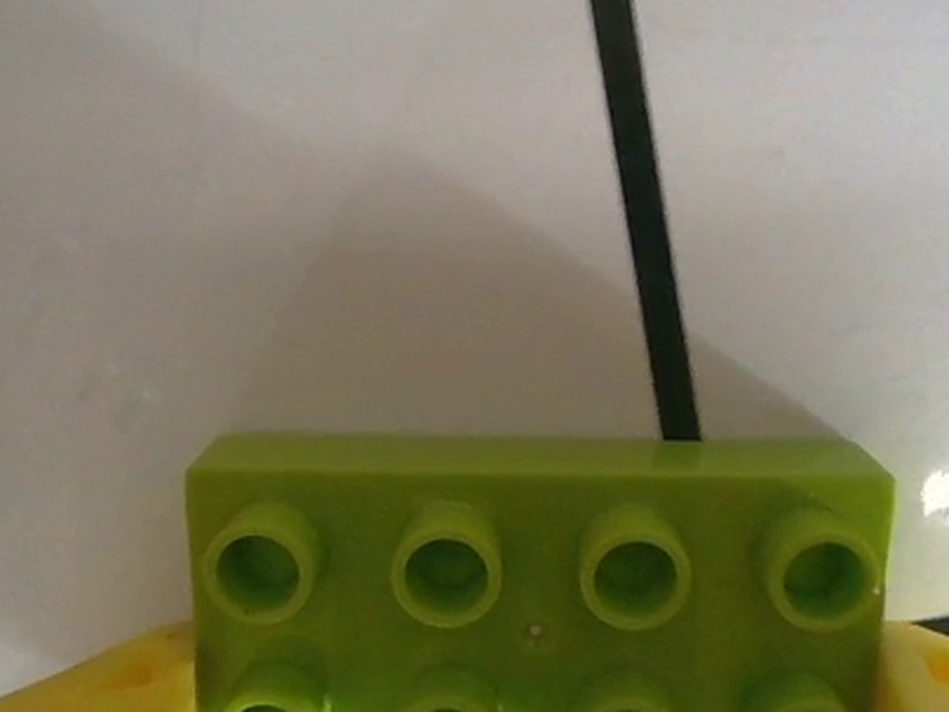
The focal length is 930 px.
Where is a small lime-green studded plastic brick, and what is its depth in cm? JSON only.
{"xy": [628, 614], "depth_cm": 7.9}
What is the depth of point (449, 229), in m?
0.087
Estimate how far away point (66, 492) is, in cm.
9.3
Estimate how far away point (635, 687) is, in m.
0.080
